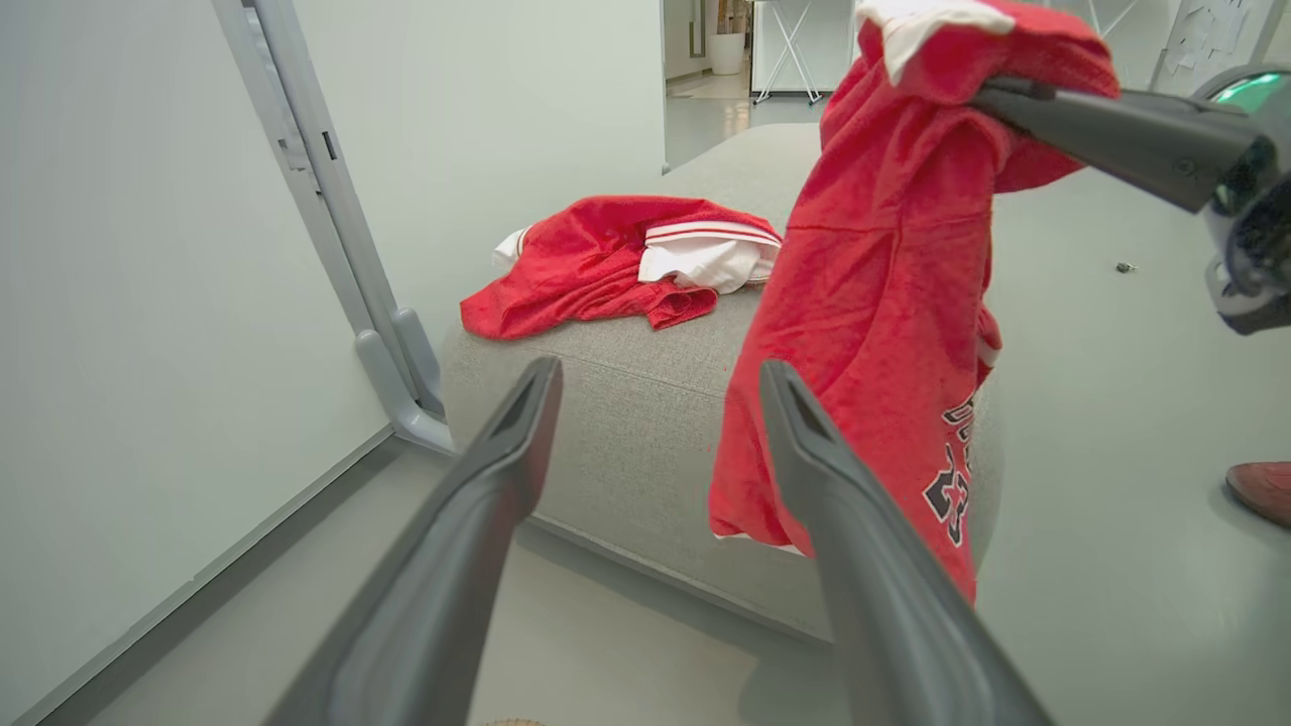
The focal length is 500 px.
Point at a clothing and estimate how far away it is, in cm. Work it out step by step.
Location: (629, 255)
Endpoints: (615, 196), (623, 315)
Apparent span = sqrt((623 - 615)^2 + (315 - 196)^2) = 119 px
True span ≈ 11.5 cm
Depth = focal length * true span / apparent span = 500 * 11.5 / 119 = 48.3 cm
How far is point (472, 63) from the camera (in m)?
0.77
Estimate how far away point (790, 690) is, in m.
0.49
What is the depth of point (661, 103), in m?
1.32
